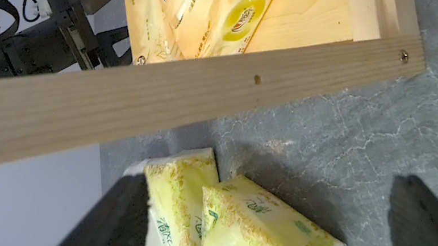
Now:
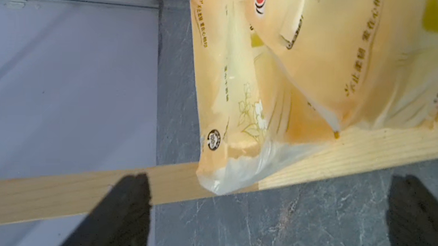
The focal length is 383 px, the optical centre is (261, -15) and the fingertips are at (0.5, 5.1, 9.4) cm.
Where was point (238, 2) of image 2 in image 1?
out of view
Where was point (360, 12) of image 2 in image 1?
[203, 27]
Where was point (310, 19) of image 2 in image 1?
[186, 18]
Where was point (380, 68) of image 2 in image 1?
[208, 51]
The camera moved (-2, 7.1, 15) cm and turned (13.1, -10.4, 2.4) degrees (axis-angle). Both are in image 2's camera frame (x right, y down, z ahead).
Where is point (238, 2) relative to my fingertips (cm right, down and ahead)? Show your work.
Match in image 1: out of view, so can't triangulate
Depth ≈ 21.8 cm
Right of the camera = (x − centre x) × depth / focal length = (238 − 261) × 21.8 / 383 = -1.3 cm
Down from the camera = (y − centre y) × depth / focal length = (2 − (-15)) × 21.8 / 383 = 1.0 cm
Offset = (right, down, depth) − fingertips = (-1.3, 1.0, 21.8) − (0.5, 5.1, 9.4) = (-1.8, -4.1, 12.4) cm
Between the fingers? no
